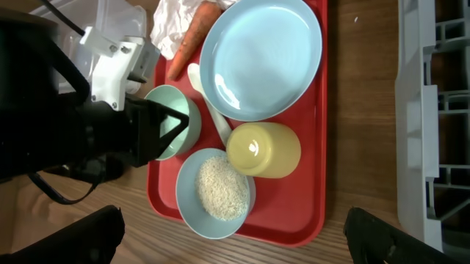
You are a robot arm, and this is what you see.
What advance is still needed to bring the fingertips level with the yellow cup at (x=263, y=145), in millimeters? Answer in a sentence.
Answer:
The along-axis distance from the fingertips to the yellow cup at (x=263, y=145) works out to 145 millimeters.
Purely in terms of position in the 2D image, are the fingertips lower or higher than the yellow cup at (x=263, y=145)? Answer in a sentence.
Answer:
The fingertips are lower in the 2D image.
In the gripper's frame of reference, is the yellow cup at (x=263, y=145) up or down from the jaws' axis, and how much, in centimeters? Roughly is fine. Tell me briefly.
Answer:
Move the gripper 4 centimeters down.
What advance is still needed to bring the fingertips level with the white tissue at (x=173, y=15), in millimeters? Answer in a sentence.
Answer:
The along-axis distance from the fingertips to the white tissue at (x=173, y=15) works out to 386 millimeters.
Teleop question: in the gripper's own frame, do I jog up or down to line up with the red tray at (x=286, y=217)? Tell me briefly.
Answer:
The gripper should go down.
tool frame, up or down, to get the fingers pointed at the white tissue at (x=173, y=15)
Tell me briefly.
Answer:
The gripper should go up.
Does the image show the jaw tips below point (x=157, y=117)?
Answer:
Yes.
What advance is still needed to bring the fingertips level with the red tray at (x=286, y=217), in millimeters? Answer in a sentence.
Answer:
The along-axis distance from the fingertips to the red tray at (x=286, y=217) works out to 165 millimeters.
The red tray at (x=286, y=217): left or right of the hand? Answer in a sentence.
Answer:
With respect to the fingers, the red tray at (x=286, y=217) is located on the right.
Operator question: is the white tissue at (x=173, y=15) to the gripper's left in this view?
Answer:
yes
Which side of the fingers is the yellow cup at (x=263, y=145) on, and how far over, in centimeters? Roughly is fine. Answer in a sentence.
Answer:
Measured left/right from the fingertips, the yellow cup at (x=263, y=145) sits 3 centimeters right.
